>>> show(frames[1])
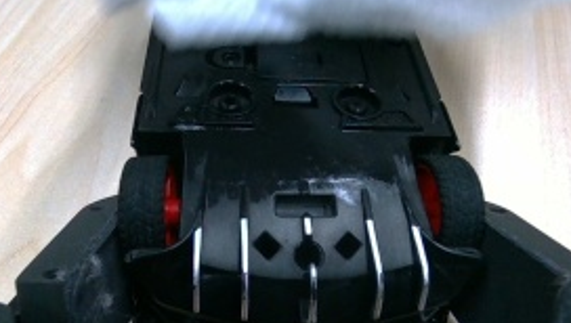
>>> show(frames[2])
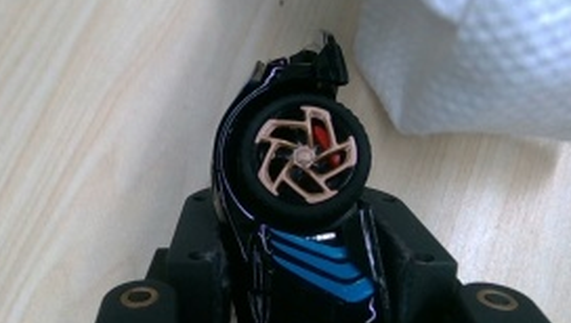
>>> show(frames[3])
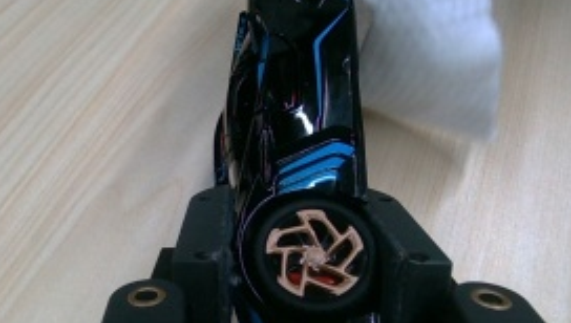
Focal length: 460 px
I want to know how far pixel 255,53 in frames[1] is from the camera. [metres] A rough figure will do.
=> approximately 0.10 m
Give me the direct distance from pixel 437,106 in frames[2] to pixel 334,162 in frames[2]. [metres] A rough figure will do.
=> approximately 0.05 m
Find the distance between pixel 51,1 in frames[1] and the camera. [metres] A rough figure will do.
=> approximately 0.18 m
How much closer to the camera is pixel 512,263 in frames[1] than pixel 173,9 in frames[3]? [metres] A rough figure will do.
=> 0.15 m
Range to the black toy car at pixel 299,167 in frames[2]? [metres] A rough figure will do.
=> approximately 0.08 m
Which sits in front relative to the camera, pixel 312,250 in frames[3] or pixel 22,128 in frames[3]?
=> pixel 312,250 in frames[3]
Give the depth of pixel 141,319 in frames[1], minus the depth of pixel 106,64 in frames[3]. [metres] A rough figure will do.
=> -0.12 m
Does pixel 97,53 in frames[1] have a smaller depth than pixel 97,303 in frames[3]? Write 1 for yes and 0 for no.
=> 0
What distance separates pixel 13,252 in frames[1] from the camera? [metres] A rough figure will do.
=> approximately 0.12 m
